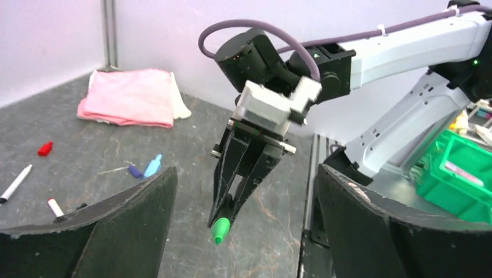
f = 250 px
(1) Hey, is the hand aimed at the chunky green pen cap seen at (221, 227) to within about 2 inches? Reply YES or NO.
Solution: NO
(2) What's the left-right separation from the fingertips to the blue marker seen at (156, 165)? Answer in inches. No need to be exact. Don't use digits.
Solution: left by eight inches
(3) After a 10 inches push forward along its pointing axis, is the end effector still shy of the blue marker seen at (156, 165)? Reply YES or NO.
Solution: NO
